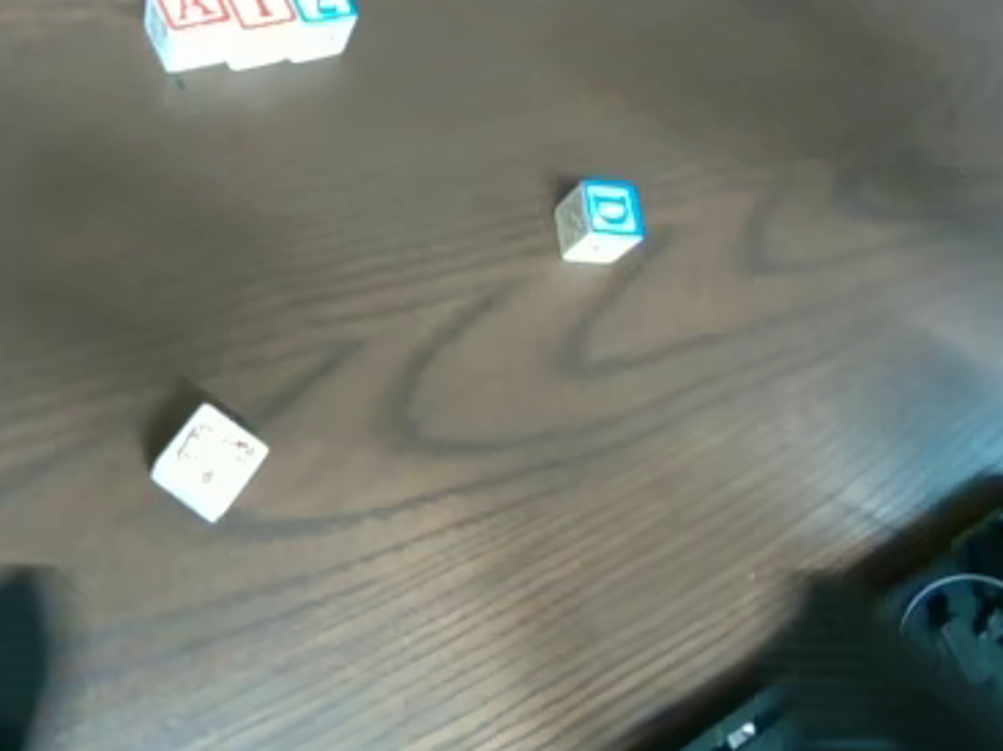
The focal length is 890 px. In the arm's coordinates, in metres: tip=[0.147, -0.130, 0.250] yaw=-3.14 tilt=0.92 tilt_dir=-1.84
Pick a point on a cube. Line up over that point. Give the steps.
Cube: pixel (192, 9)
Going straight down, the gripper lands at: (160, 666)
Offset right in the image ≈ -0.023 m, after correcting for the viewing angle (in raw pixels, the point is right of the landing spot)
Offset up in the image ≈ 0.270 m
Image right, in the arm's axes = (cos(yaw), sin(yaw)) = (cos(-3.14), sin(-3.14)) = (-1.000, -0.002)
Image up, in the arm's axes = (-sin(yaw), cos(yaw)) = (0.002, -1.000)
Move = offset right · image right + offset up · image up = -0.023 · (-1.000, -0.002) + 0.270 · (0.002, -1.000) = (0.024, -0.270) m
Goal = tip + move = (0.147, -0.130) + (0.024, -0.270) = (0.171, -0.400) m
Distance to move = √(0.024² + (-0.270)²) = 0.271 m
Lined up before moving (within 0.02 m)? 0.271 ≥ 0.02, so no
